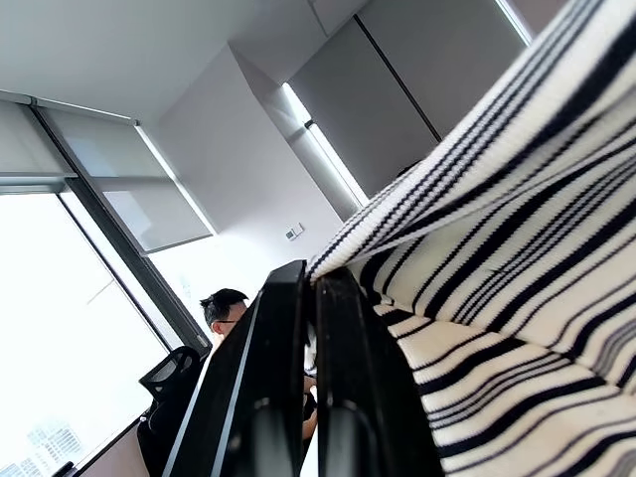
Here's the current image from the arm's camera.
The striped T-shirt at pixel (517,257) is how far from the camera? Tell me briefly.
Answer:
Looks like 10.4 centimetres.
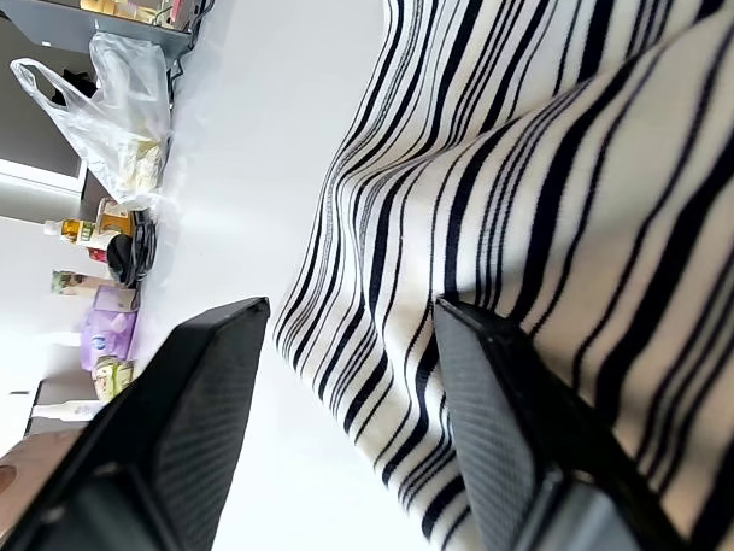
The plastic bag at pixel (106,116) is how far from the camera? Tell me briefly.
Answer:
Looks like 58.4 centimetres.
